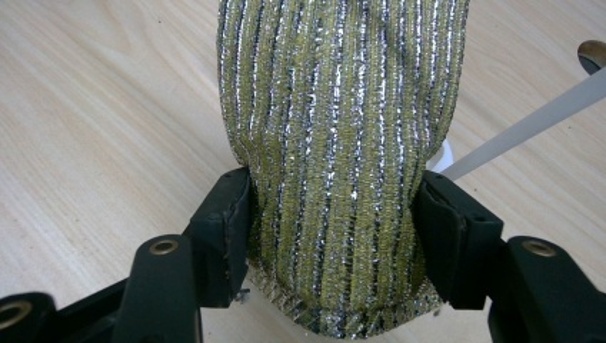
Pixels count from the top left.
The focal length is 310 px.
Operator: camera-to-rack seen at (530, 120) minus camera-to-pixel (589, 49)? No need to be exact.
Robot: -16 centimetres.
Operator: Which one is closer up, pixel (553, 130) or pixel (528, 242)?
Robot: Pixel (528, 242).
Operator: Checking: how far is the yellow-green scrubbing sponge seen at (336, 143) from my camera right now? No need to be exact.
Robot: 8 centimetres.
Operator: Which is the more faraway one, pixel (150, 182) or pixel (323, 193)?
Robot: Pixel (150, 182).
